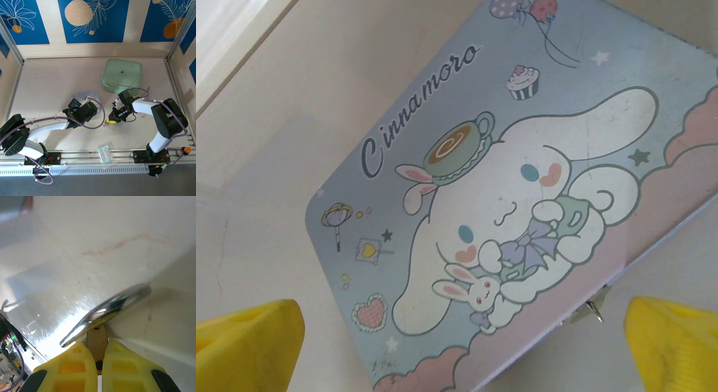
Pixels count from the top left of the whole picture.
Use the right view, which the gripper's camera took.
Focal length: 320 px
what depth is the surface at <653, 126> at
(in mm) The camera is 105mm from the surface at <653, 126>.
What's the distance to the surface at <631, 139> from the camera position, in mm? Depth: 108mm.
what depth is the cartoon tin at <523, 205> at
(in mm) Around 121mm.
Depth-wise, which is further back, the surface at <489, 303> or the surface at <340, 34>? The farther one is the surface at <340, 34>.
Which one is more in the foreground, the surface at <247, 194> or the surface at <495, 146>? The surface at <495, 146> is in front.
